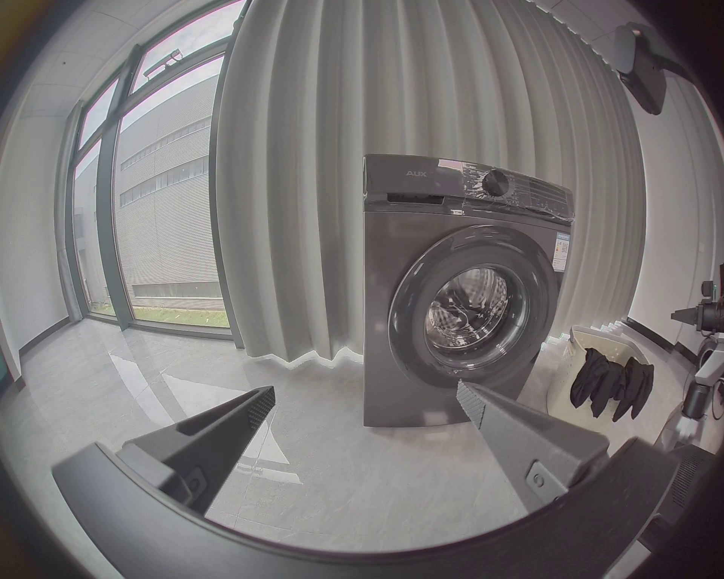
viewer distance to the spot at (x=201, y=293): 1.18 metres
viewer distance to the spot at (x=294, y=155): 0.71 metres
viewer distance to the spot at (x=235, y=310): 0.88 metres
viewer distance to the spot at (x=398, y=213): 0.39 metres
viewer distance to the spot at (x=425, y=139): 0.71 metres
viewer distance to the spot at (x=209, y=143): 0.77 metres
